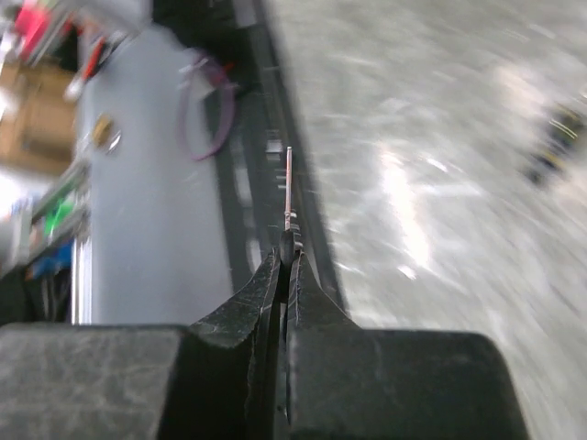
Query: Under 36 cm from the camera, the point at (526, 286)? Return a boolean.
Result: True
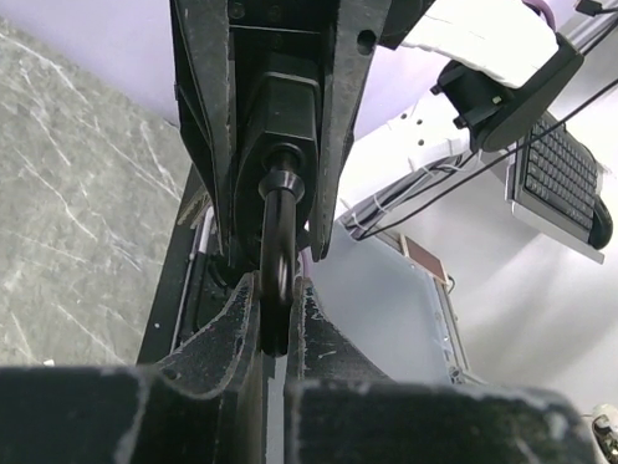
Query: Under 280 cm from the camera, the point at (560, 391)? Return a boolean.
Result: True
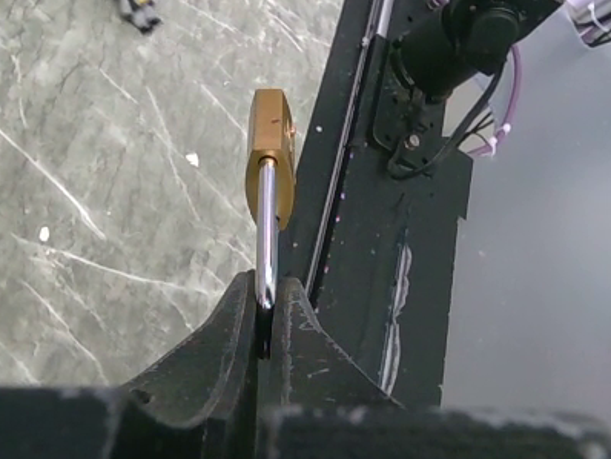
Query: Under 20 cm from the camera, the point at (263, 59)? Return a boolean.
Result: False
